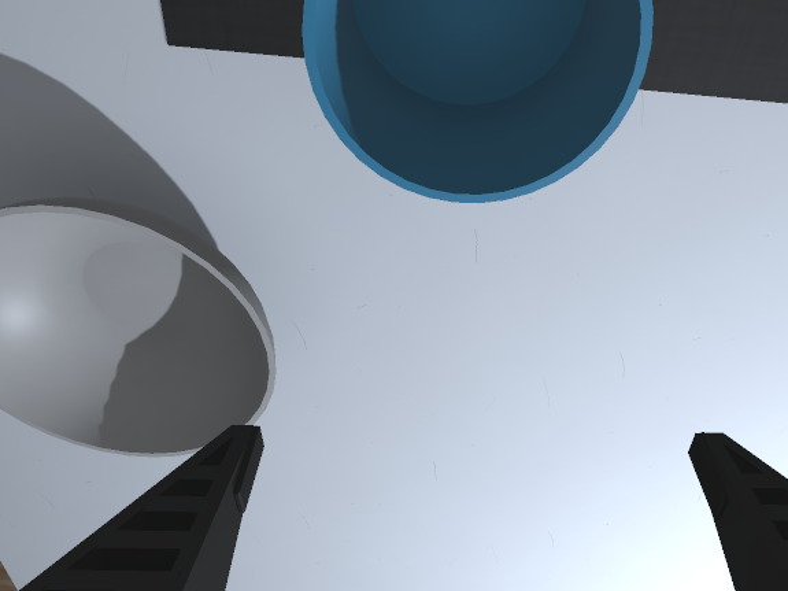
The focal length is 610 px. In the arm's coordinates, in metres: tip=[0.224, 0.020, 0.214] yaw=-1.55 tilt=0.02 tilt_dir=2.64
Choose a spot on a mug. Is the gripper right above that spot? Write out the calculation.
Mug: at (476, 54)
Spot straight below the gripper: (463, 110)
Error right in the image ~ 0.005 m
Error up in the image ~ 0.025 m
Image right, in the arm's axes = (cos(yaw), sin(yaw)) = (cos(-1.55), sin(-1.55)) = (0.021, -1.000)
Image up, in the arm's axes = (-sin(yaw), cos(yaw)) = (1.000, 0.021)
Move = error right * image right + error up * image up = 0.005 * (0.021, -1.000) + 0.025 * (1.000, 0.021) = (0.025, -0.004) m
Goal = tip + move = (0.224, 0.020) + (0.025, -0.004) = (0.249, 0.016) m
Distance to move = sqrt(0.025**2 + (-0.004)**2) = 0.025 m
Lined up (within 0.02 m)? 0.025 >= 0.02, so no
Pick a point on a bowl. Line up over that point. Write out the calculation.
Bowl: at (126, 329)
Spot straight below the gripper: (463, 110)
Error right in the image ~ -0.171 m
Error up in the image ~ -0.120 m
Image right, in the arm's axes = (cos(yaw), sin(yaw)) = (cos(-1.55), sin(-1.55)) = (0.021, -1.000)
Image up, in the arm's axes = (-sin(yaw), cos(yaw)) = (1.000, 0.021)
Move = error right * image right + error up * image up = -0.171 * (0.021, -1.000) + (-0.120) * (1.000, 0.021) = (-0.124, 0.168) m
Goal = tip + move = (0.224, 0.020) + (-0.124, 0.168) = (0.100, 0.188) m
Distance to move = sqrt((-0.124)**2 + 0.168**2) = 0.209 m
Lined up before the move (within 0.02 m)? 0.209 >= 0.02, so no
